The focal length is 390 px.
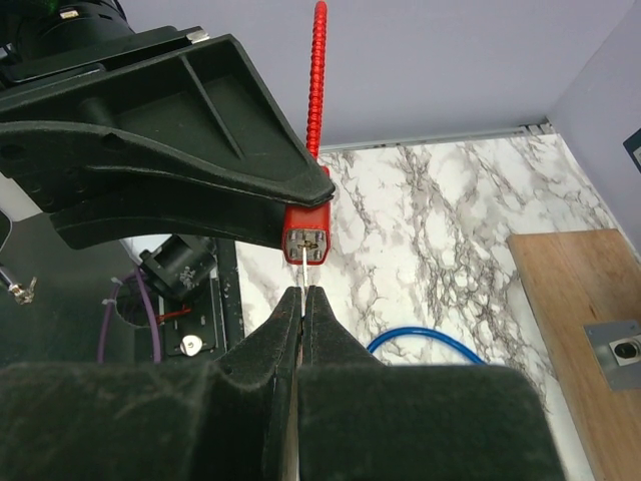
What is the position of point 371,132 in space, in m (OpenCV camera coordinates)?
(0.099, -0.226, 0.809)

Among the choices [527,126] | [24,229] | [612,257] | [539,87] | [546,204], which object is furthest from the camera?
[527,126]

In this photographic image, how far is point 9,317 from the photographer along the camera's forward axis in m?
0.56

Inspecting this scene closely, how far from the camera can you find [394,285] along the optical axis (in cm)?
63.9

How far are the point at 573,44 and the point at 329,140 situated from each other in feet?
1.59

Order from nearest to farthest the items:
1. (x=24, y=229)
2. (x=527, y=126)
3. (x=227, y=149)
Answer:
(x=227, y=149), (x=24, y=229), (x=527, y=126)

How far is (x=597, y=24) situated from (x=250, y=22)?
0.61 metres

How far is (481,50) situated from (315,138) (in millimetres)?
656

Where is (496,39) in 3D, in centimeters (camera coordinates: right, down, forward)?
(29.8, -34.9, 67.0)

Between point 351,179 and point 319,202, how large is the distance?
23.42 inches

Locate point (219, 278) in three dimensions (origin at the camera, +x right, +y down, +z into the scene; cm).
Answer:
(-16.4, 5.6, 62.4)

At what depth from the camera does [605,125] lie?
750mm

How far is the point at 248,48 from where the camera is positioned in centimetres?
58.8

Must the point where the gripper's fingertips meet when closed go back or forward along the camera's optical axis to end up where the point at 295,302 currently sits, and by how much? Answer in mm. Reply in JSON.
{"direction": "back", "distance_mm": 27}

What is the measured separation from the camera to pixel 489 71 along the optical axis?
0.73 metres

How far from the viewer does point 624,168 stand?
28.52 inches

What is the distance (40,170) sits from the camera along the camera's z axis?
0.14 m

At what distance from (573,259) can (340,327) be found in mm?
726

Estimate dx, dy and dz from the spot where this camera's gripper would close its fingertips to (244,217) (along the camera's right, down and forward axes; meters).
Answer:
(-0.031, -0.031, 0.035)

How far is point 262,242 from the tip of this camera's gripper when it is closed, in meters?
0.04

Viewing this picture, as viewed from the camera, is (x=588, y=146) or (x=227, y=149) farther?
(x=588, y=146)

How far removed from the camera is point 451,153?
78.6cm

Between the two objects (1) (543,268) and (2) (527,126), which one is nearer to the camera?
(1) (543,268)

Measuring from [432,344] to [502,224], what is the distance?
0.27 metres

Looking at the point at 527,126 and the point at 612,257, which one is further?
the point at 527,126

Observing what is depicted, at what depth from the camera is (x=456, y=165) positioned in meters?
0.77

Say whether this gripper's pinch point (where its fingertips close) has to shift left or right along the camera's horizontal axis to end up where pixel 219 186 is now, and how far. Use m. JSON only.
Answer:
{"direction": "left", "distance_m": 0.033}
